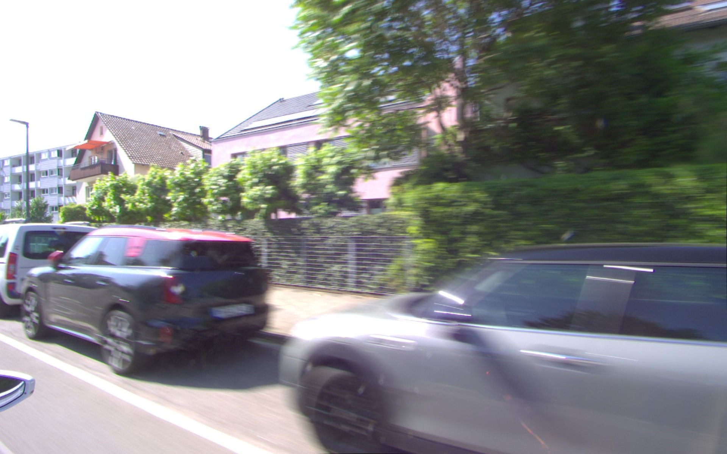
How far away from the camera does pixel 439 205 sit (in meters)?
7.26

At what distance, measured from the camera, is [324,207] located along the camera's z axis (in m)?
9.17

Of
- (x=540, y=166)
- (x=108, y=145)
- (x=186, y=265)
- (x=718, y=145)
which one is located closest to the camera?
(x=186, y=265)

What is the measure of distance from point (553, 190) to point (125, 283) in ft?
20.6

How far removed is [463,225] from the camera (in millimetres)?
6990

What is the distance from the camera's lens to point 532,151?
1000 cm

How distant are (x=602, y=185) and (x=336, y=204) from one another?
18.4 ft

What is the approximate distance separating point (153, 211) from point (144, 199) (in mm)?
556

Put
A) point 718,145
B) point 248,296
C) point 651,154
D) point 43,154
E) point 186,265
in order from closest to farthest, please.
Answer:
1. point 186,265
2. point 248,296
3. point 718,145
4. point 651,154
5. point 43,154

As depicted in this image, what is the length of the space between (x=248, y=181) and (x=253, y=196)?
594 millimetres

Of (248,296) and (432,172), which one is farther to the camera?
(432,172)

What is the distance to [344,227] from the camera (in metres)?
8.83

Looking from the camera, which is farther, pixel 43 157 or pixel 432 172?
pixel 43 157

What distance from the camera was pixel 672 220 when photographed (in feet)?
17.9

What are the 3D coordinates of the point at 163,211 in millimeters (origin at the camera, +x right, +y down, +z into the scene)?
(-7996, -848, 14780)

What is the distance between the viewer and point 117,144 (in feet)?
103

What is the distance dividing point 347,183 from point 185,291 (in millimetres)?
6039

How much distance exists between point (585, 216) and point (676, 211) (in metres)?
1.11

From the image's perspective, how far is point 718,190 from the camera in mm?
5120

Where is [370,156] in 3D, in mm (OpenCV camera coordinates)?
(153, -1803, 9031)

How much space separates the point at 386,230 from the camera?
814 centimetres

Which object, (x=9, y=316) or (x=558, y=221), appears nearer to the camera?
(x=558, y=221)

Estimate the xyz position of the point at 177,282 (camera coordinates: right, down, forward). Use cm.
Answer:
(-199, 50, 396)
